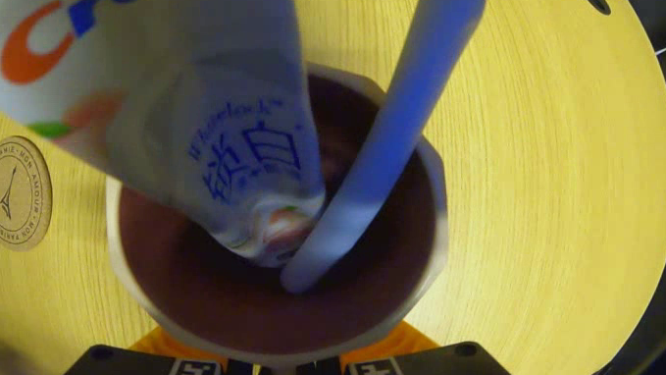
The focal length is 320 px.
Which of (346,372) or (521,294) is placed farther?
(521,294)

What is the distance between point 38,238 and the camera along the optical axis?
13.6 cm

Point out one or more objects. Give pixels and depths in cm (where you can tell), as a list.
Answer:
- toothpaste tube (141,36)
- toothbrush (426,66)
- cup (266,311)
- coaster (15,192): 13.3 cm

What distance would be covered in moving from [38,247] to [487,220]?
0.933 ft

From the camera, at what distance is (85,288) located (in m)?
0.142

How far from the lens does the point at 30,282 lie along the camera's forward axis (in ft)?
0.442

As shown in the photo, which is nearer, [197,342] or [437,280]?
[197,342]

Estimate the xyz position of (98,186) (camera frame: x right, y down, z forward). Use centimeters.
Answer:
(-13.3, 0.4, 14.4)

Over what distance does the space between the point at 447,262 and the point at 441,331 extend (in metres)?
0.052

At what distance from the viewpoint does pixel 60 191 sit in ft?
0.459

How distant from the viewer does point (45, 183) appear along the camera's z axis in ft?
0.450

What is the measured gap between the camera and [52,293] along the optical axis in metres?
0.138

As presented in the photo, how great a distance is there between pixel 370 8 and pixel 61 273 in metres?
0.277

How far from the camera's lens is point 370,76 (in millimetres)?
163

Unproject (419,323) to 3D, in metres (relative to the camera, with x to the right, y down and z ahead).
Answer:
(0.054, 0.092, 0.166)

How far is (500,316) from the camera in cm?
17.3
